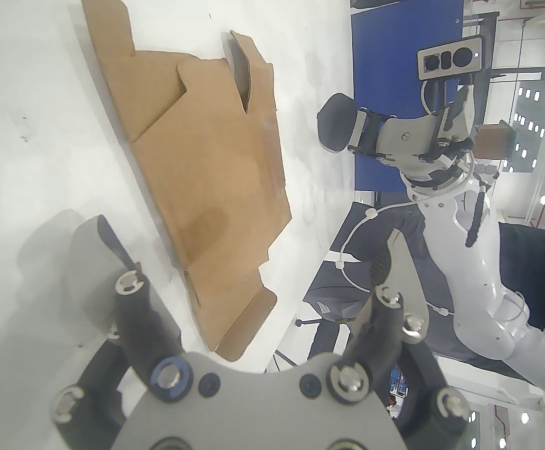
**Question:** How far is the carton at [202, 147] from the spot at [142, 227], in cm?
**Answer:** 6.2 cm

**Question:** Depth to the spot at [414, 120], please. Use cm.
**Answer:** 23.7 cm

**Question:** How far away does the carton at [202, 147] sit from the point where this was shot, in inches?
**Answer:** 5.9 in

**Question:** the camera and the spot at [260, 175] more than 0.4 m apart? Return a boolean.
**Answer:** false

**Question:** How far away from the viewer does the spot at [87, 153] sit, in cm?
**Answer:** 10.0 cm

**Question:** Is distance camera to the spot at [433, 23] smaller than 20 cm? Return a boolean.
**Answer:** false

